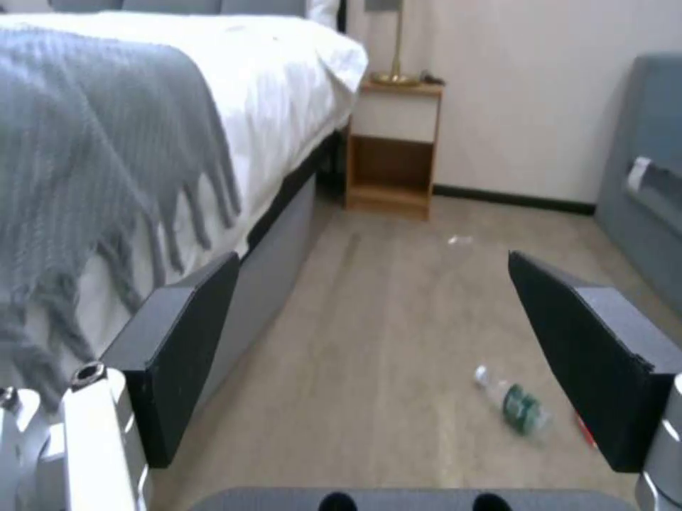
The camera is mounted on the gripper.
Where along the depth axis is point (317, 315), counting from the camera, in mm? 1044 millimetres
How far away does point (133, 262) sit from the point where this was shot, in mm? 412 millimetres
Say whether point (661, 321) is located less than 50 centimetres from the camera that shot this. nope
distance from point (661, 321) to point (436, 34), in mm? 1244 millimetres
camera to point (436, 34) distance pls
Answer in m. 1.664 metres
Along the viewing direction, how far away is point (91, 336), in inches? 14.4 inches
